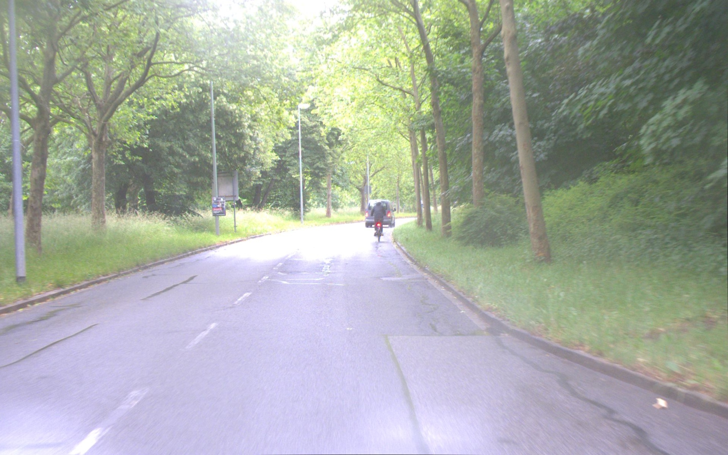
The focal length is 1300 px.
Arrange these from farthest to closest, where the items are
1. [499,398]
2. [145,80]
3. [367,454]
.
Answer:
[145,80]
[499,398]
[367,454]

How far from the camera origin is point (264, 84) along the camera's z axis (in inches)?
1860

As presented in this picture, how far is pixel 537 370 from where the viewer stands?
490 inches

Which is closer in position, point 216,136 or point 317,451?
point 317,451

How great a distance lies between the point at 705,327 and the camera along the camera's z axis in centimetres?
1232

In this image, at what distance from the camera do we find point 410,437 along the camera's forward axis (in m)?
8.80

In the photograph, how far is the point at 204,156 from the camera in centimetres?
6417

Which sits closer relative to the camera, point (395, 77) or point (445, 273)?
point (445, 273)

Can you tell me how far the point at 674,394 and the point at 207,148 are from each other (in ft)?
180

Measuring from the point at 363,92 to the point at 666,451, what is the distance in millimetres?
50235

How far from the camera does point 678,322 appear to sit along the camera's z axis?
1265 cm

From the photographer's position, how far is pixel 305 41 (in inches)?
1836

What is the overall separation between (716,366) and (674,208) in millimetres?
13150

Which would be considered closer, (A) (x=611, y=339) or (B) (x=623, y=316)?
(A) (x=611, y=339)

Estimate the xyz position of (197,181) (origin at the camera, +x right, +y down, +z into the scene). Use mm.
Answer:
(-8051, -2049, 63779)

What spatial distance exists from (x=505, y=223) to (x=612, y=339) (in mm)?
20305

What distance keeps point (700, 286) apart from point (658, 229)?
732 centimetres

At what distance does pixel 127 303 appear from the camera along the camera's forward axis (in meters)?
21.7

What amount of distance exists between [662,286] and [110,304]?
10.0m

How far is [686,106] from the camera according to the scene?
17.1 m

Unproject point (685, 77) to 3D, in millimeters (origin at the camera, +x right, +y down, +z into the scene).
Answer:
(4742, -2121, 19028)

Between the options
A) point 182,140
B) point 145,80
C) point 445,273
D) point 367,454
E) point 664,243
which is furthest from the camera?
point 182,140

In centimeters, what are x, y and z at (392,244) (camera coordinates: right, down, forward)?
(126, 88, 5305)
